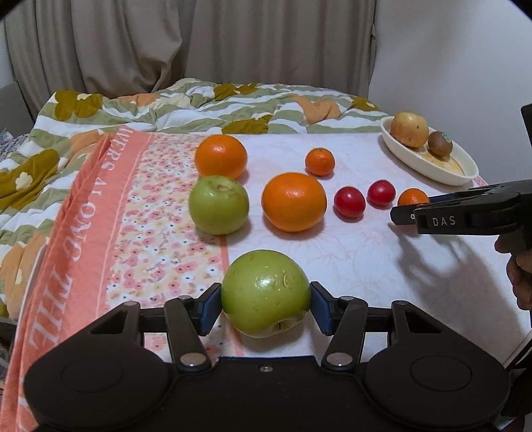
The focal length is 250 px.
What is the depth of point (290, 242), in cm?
22.1
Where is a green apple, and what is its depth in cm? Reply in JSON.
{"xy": [265, 288], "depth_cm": 12.3}
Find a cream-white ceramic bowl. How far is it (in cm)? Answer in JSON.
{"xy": [409, 156], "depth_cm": 30.6}
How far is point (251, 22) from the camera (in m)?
0.982
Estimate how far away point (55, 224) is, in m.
0.176
